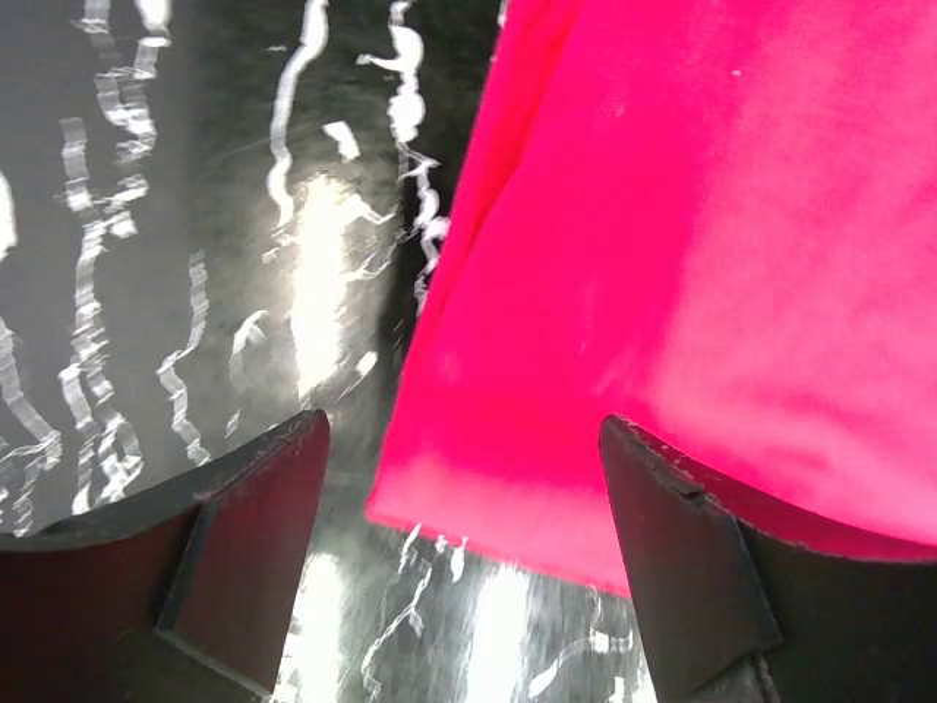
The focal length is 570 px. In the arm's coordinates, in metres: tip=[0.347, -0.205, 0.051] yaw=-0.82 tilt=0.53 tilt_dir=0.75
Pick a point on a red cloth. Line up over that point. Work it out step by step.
Red cloth: at (691, 248)
Where the gripper would land: (463, 415)
Gap right in the image ≈ 0.059 m
Gap up in the image ≈ 0.047 m
Image right, in the arm's axes = (cos(yaw), sin(yaw)) = (cos(-0.82), sin(-0.82)) = (0.682, -0.731)
Image up, in the arm's axes = (-sin(yaw), cos(yaw)) = (0.731, 0.682)
Move = gap right × image right + gap up × image up = 0.059 × (0.682, -0.731) + 0.047 × (0.731, 0.682) = (0.075, -0.011) m
New position = tip + move = (0.347, -0.205) + (0.075, -0.011) = (0.422, -0.216) m
Length of the move = √(0.075² + (-0.011)²) = 0.076 m
Lined up before moving (within 0.02 m)? 0.076 ≥ 0.02, so no
